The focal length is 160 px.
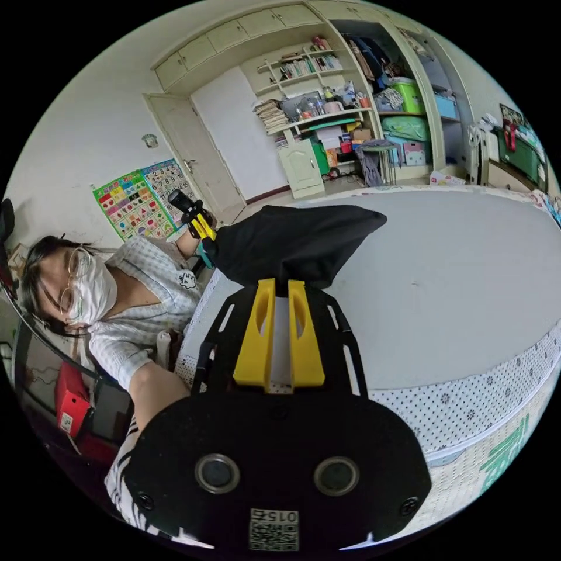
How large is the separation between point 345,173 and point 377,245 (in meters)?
2.70

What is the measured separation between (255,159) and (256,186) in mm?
501

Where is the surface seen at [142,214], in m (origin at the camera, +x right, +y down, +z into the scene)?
(-1.437, -0.724, 1.249)

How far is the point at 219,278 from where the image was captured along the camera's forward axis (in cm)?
41.7

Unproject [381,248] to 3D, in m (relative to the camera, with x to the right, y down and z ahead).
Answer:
(0.189, -0.068, 0.277)

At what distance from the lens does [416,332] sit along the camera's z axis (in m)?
0.16

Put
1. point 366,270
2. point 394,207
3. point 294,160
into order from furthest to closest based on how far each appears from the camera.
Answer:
point 294,160, point 394,207, point 366,270

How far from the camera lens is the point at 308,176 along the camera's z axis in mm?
1890

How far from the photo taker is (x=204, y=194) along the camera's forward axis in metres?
2.06

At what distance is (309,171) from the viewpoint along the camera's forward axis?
184.0 centimetres

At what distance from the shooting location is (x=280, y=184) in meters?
2.59

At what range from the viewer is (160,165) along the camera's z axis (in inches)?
52.74

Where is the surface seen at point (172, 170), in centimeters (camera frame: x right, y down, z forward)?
(-136.6, -141.3, 149.8)

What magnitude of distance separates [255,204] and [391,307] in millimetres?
3054

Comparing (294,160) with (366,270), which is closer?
(366,270)

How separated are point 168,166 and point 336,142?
2.22 m

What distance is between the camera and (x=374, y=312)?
0.676 feet

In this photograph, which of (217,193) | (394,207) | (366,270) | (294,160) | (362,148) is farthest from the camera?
(217,193)

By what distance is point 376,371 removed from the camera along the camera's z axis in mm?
156

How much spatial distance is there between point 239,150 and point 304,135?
3.888ft

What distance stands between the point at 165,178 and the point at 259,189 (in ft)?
5.52

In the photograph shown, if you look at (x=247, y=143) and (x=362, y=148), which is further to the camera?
(x=247, y=143)

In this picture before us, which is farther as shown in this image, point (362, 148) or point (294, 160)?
point (294, 160)
